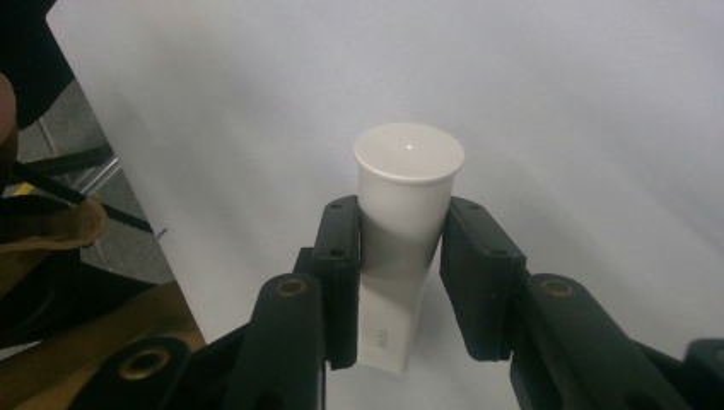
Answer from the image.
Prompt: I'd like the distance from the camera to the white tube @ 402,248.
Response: It's roughly 93 mm from the lens.

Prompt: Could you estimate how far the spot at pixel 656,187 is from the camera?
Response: Roughly 137 mm from the viewpoint.

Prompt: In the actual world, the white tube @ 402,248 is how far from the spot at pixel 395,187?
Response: I get 19 mm.

